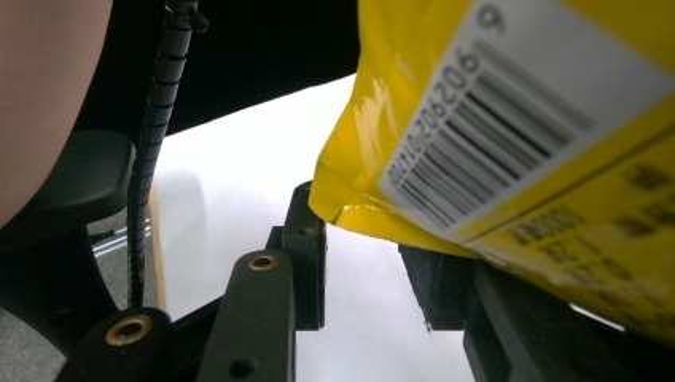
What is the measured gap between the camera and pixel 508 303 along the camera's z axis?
61 millimetres

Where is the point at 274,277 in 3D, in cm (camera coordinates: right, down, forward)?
(-1.2, 1.7, 6.8)

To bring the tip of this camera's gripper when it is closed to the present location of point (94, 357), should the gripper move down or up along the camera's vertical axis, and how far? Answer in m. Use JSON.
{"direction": "down", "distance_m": 0.019}

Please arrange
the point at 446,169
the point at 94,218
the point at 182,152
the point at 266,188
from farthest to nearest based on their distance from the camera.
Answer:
the point at 182,152 > the point at 266,188 > the point at 94,218 > the point at 446,169

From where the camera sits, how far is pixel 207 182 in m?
0.303

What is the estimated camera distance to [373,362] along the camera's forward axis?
0.189m

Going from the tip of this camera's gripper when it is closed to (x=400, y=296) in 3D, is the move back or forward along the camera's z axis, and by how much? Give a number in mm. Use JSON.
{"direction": "forward", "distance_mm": 99}

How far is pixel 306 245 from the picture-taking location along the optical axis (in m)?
0.079

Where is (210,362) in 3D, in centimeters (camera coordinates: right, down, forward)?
(-1.8, 2.5, 5.0)

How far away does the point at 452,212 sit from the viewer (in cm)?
5.8

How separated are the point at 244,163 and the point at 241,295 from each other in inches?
10.33

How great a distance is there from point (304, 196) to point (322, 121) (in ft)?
0.821

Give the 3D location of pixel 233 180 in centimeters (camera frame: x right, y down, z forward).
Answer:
(-9.0, -0.9, 30.0)

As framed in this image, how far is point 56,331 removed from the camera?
11.83 inches

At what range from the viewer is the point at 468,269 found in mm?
76

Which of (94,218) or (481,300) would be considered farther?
(94,218)

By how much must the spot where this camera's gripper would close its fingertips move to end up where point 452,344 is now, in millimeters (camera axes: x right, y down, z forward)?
(55, 78, 77)

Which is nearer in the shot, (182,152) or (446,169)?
(446,169)

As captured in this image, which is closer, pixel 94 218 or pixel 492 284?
pixel 492 284

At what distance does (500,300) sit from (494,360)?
17mm

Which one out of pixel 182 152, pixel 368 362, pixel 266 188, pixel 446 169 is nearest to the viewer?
pixel 446 169

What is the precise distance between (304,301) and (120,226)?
127.2cm

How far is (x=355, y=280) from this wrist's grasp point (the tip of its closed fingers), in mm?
122

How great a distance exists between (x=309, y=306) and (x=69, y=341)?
35.1cm

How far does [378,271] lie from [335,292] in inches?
1.21

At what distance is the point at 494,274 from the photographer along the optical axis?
0.069 meters

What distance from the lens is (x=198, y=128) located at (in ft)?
1.175
